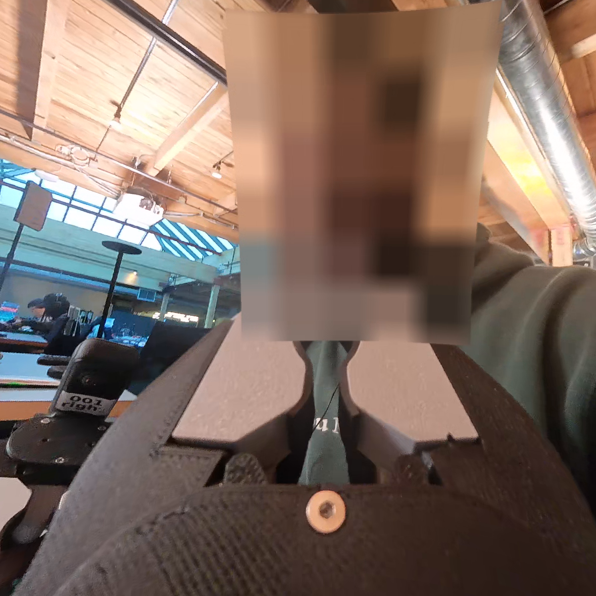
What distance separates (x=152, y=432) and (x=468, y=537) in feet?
0.20

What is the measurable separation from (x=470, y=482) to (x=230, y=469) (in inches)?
1.71

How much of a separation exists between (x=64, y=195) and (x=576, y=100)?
21.795 ft

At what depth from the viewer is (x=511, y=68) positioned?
177.6cm

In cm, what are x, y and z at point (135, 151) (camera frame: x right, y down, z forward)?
(-214.6, -198.9, 457.2)

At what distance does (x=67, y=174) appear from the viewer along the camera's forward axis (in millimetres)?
4892

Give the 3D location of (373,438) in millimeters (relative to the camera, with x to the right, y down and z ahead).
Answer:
(17, 31, 69)

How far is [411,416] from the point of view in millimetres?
67

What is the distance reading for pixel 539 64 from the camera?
1.74m

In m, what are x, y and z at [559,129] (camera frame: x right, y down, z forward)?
(1.906, -1.216, 2.121)

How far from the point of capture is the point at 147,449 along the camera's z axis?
0.07m

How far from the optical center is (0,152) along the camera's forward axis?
4530mm

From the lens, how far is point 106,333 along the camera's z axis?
4710 mm

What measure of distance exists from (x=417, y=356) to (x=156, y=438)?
0.06 m

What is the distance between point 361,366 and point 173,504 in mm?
47

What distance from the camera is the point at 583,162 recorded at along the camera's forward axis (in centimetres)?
239.6

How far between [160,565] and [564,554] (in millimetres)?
59

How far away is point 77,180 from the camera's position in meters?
4.97
